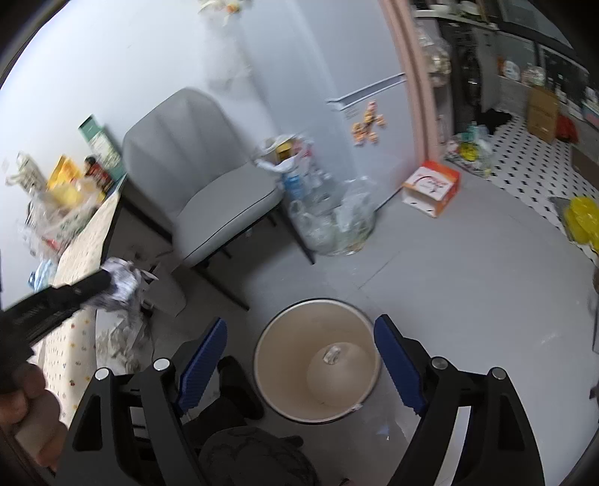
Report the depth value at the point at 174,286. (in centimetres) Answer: Approximately 113.7 cm
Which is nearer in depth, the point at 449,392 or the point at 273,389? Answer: The point at 449,392
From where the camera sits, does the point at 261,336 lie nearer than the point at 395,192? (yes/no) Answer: Yes
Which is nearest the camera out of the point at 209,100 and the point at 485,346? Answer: The point at 485,346
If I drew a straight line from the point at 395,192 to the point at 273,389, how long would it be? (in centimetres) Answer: Approximately 102.1 cm
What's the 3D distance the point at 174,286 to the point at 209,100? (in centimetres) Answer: Approximately 95.9 cm
